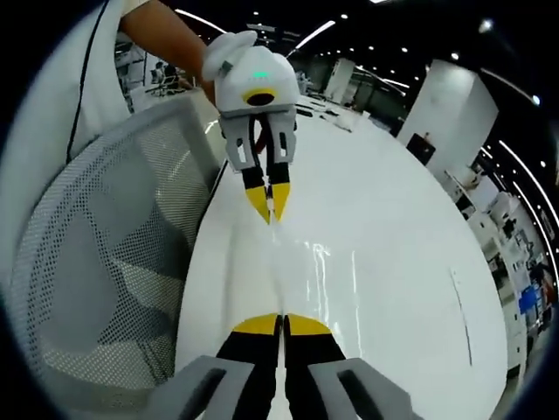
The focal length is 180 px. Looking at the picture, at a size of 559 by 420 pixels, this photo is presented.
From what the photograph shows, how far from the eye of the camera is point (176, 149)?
254 mm

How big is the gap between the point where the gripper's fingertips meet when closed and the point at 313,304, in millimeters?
101

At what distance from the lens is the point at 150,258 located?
183mm

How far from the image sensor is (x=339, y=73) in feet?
11.482

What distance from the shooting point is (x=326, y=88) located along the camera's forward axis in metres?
3.863

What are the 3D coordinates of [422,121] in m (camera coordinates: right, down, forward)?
(1.889, -1.347, 1.619)

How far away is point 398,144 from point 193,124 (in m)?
1.430

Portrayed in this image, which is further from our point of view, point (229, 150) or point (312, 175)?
point (312, 175)

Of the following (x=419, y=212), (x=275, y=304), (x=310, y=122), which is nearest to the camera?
(x=275, y=304)

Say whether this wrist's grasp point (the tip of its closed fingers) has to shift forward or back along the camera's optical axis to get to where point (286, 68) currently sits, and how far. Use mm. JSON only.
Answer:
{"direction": "back", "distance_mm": 21}

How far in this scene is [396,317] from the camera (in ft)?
0.719

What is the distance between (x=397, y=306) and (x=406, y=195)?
42.5cm

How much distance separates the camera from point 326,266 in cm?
25.5

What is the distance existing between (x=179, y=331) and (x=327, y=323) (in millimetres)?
173

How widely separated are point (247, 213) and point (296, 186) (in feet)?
0.416

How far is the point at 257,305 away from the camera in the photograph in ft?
0.641

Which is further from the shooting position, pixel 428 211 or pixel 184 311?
pixel 428 211

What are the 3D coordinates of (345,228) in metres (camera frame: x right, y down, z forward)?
(0.117, 0.012, 0.317)

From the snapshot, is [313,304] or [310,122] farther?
[310,122]

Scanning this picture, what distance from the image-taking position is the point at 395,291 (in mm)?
251

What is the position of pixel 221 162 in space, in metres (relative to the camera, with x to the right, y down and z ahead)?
(-0.127, -0.129, 0.368)

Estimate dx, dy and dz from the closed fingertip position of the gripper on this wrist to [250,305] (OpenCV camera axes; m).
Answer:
(-0.046, 0.040, 0.066)

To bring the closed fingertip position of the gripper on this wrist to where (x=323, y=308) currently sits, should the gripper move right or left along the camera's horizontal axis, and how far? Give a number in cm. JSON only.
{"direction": "right", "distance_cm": 4.3}

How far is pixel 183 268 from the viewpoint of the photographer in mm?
227

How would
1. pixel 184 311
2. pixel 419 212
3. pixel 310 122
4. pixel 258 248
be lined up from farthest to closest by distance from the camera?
pixel 310 122 > pixel 419 212 > pixel 258 248 > pixel 184 311

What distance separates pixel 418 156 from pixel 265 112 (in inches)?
96.93

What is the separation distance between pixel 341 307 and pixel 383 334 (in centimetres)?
8.4
